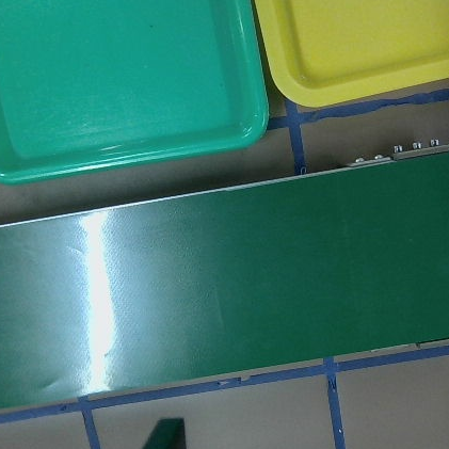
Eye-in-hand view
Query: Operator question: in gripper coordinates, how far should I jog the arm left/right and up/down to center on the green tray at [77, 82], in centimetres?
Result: left: 20 / up: 17
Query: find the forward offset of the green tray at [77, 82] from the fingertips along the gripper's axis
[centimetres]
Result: 29
